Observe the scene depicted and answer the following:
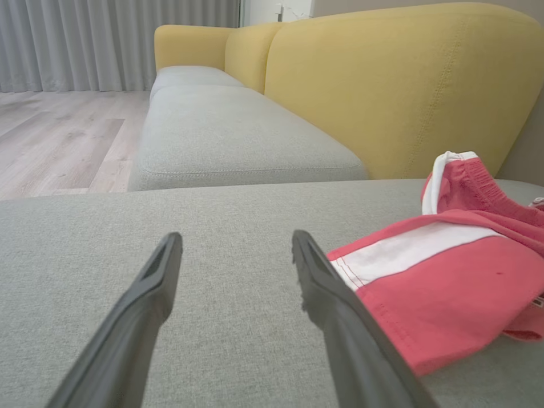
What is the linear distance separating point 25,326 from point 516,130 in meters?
0.944

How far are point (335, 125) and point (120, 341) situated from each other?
3.042 ft

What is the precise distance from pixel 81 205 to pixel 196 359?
0.931ft

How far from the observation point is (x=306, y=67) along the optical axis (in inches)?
42.85

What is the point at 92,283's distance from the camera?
224mm

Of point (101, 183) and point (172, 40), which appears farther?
point (172, 40)

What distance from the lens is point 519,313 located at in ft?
0.597

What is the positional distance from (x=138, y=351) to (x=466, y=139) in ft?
2.525

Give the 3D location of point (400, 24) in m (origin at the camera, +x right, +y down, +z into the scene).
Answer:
(0.296, -0.418, 0.692)

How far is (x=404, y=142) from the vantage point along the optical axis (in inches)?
26.74

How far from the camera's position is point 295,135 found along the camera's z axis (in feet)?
2.454

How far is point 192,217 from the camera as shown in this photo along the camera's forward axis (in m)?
0.335

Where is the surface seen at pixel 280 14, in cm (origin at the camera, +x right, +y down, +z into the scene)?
(5.9, -139.6, 210.3)

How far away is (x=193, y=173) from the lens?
0.563 m

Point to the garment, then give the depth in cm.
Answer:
(440,283), 20.8 cm

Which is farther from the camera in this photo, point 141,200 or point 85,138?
point 85,138

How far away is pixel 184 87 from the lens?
1327mm

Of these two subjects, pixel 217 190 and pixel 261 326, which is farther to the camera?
pixel 217 190
